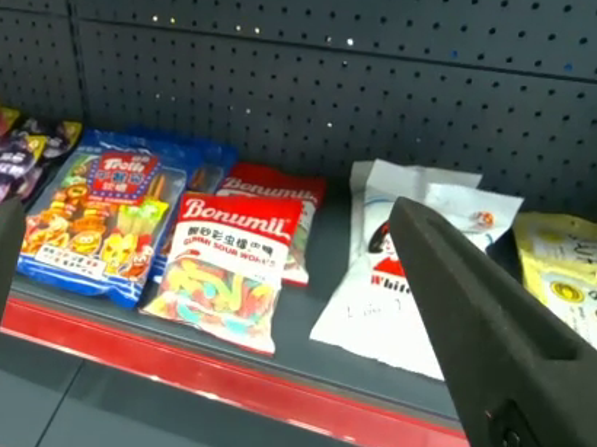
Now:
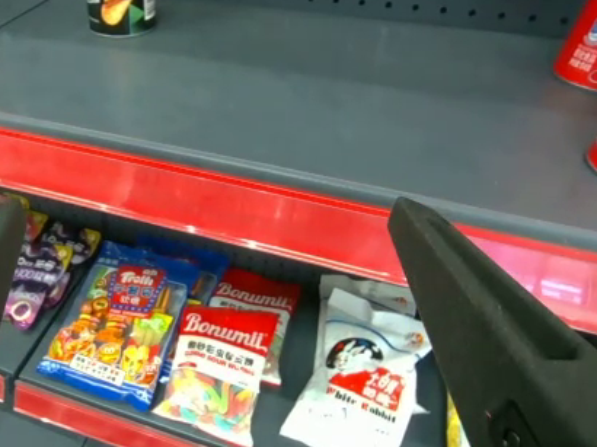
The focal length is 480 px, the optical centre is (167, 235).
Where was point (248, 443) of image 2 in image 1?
[268, 348]
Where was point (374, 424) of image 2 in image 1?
hidden
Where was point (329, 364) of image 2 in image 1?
[374, 249]
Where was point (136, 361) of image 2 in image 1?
[120, 251]
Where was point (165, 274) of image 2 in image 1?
[159, 160]
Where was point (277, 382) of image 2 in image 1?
[303, 280]
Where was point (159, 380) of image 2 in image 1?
[151, 277]
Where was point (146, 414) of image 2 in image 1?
[133, 315]
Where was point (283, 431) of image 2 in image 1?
[314, 335]
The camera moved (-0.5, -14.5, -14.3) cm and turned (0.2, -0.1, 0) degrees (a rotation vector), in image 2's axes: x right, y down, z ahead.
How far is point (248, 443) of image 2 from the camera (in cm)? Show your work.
In image 1: (268, 348)
Lens distortion: small
With the camera's turn undone = (268, 348) rotated by (-0.2, 0.1, 0) degrees = (269, 350)
Disparity in y = 350 - 443 = -93 px
Pixels from centre = 350 - 235 = 115 px
Depth = (focal length × move down - pixels from centre × move ahead) / disparity = (480 × (-14.5) - 115 × (-14.3)) / (-93) = (-6960 - (-1644.5)) / (-93) = -5315.5 / (-93) = 57.2 cm
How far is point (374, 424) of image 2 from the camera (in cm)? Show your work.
In image 1: hidden, so can't triangulate
Depth by eye ≈ 55.6 cm
